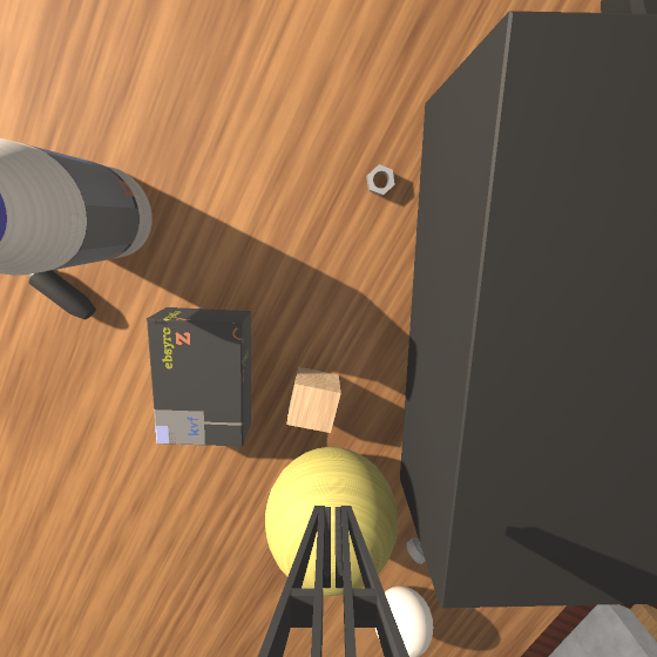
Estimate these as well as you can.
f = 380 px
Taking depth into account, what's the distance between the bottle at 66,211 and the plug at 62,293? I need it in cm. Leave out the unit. 8
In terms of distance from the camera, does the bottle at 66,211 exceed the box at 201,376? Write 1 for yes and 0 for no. 0
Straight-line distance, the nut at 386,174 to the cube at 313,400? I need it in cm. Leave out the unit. 13
